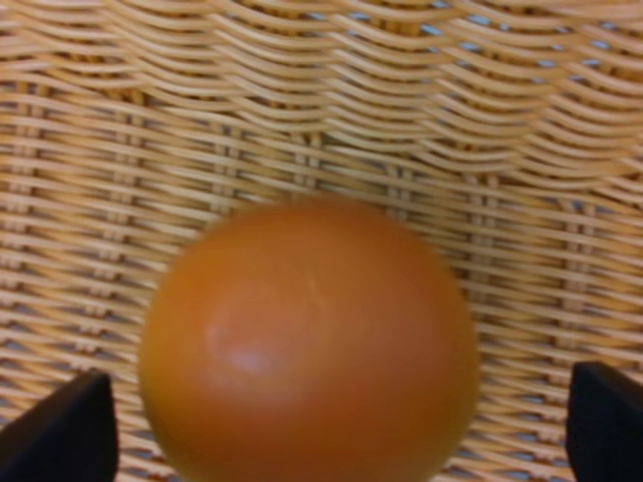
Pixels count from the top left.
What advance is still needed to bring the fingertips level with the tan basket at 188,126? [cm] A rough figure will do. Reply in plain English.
The forward offset of the tan basket at 188,126 from the gripper's fingertips along the approach axis is 6 centimeters.
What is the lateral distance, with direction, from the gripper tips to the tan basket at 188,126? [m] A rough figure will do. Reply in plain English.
The left/right gap between the gripper fingers and the tan basket at 188,126 measures 0.04 meters to the left.
